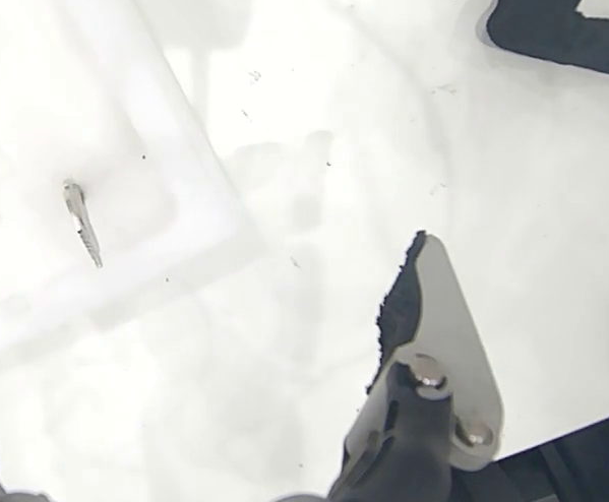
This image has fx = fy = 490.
The camera is separated from the small silver key located at 85,228 by 174mm.
Along the viewing axis, the spot at 270,482 lies beyond the spot at 389,385 by 197mm.
Of the spot at 308,89 and the spot at 367,488, the one farther from the camera is the spot at 308,89.
Of the two, the spot at 34,301 and the spot at 252,231, the farther is the spot at 252,231.
The z-distance from the camera to the spot at 331,74 is 204mm.
